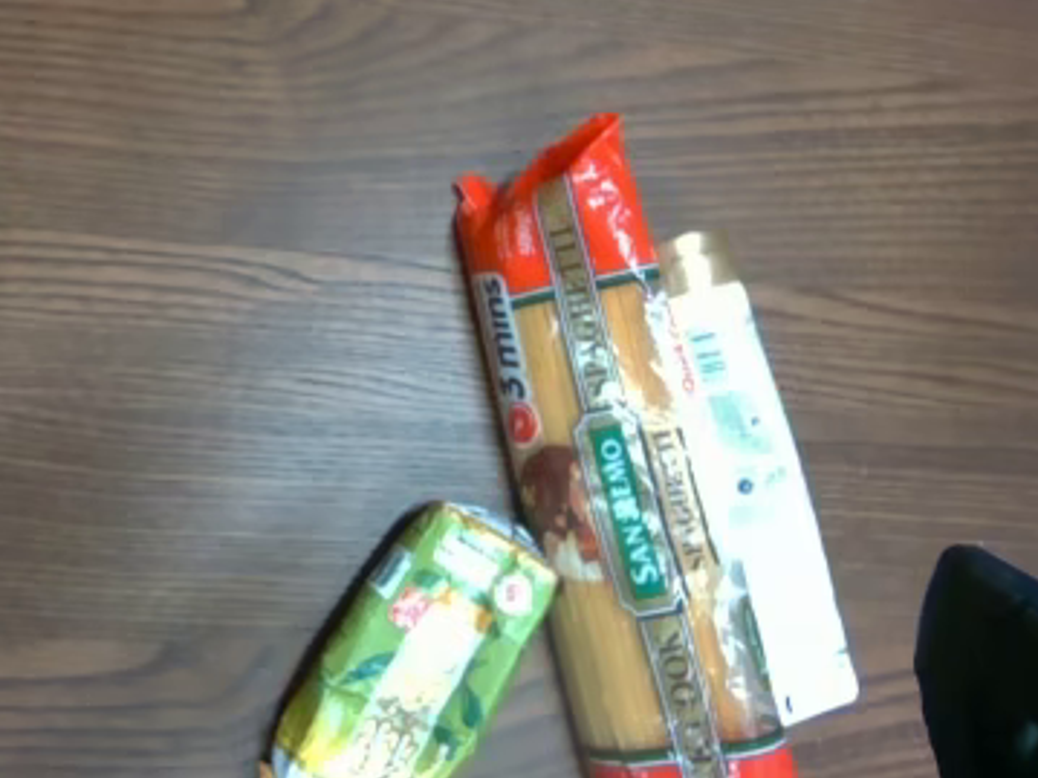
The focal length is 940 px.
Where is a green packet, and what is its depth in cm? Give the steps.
Pixel: (388, 712)
Edge pixels: (338, 622), (493, 713)
Apparent span = √((493 - 338)² + (713 - 622)²) = 180 px
Real span ≈ 6.7 cm
Distance from the camera = focal length × real span / apparent span = 940 × 6.7 / 180 = 35.0 cm
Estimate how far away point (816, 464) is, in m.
0.43
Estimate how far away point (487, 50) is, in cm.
45.4
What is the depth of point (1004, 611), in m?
0.08
